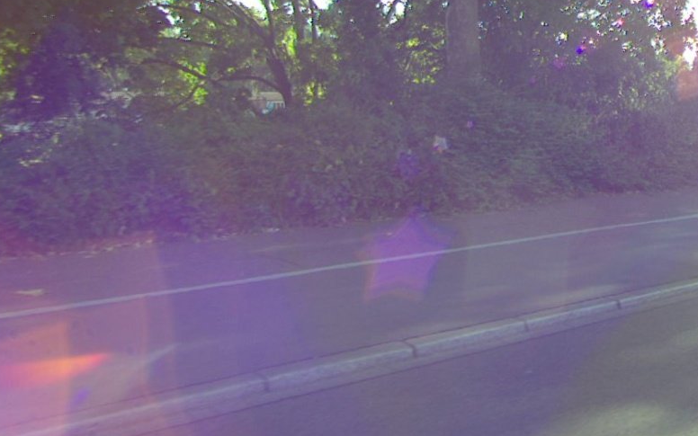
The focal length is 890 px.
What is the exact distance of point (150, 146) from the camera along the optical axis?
31.1 ft

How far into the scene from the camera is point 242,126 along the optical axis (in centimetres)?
1035

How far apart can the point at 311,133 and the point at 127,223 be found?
7.25 feet

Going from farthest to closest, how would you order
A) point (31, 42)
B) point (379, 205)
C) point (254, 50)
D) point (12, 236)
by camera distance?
point (254, 50)
point (31, 42)
point (379, 205)
point (12, 236)

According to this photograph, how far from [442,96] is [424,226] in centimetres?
257

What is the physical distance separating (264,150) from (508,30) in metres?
5.27

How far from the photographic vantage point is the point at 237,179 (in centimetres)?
970

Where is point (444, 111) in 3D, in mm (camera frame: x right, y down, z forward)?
(1210, -1279, 11252)

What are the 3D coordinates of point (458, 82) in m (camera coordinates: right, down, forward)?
(1.51, -1.80, 12.24)

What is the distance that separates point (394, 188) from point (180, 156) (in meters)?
2.38

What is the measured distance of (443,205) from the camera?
1068 cm

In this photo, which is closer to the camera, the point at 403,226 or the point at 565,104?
the point at 403,226

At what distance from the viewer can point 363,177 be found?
1023 centimetres

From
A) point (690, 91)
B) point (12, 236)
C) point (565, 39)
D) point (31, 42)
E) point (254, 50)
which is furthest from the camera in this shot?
point (254, 50)

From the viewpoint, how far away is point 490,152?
11243 mm

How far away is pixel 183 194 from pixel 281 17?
573 inches

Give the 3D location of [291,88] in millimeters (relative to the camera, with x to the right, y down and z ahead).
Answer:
(-1266, -2853, 20678)

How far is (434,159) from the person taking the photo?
10604mm

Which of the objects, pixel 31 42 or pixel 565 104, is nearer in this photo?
pixel 31 42

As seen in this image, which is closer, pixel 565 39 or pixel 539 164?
pixel 539 164

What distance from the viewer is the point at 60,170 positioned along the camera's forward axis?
9.42 meters

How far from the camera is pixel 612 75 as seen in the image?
14255mm

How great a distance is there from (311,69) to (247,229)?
29.1ft
